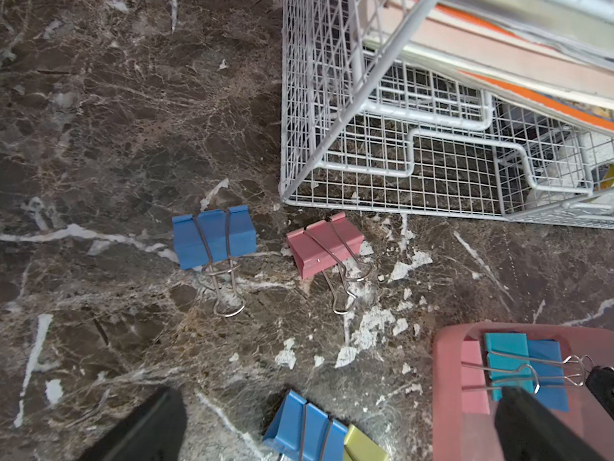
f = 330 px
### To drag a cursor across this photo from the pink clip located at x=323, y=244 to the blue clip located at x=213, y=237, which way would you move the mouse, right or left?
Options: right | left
left

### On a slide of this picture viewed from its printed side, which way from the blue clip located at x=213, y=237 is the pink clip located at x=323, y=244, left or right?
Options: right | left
right

